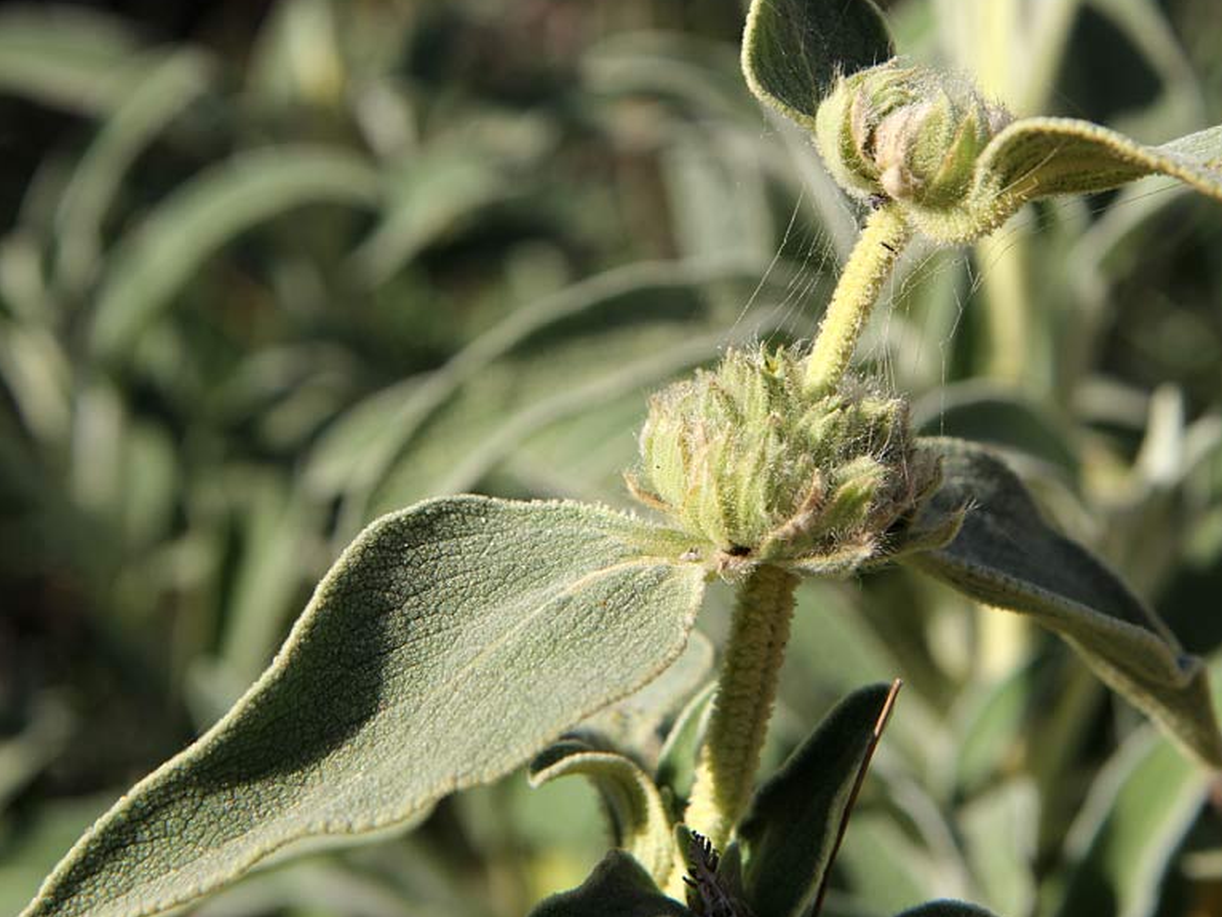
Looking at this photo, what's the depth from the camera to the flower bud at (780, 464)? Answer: 0.213 metres
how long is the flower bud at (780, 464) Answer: 0.026 metres
